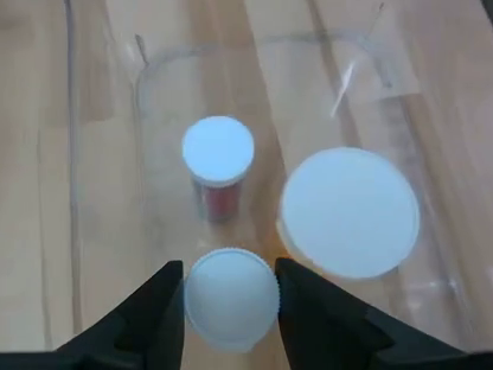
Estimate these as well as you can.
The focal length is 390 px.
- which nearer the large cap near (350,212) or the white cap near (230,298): the white cap
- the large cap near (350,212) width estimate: 0.044 m
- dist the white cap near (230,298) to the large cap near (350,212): 0.052 m
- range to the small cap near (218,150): 0.137 m
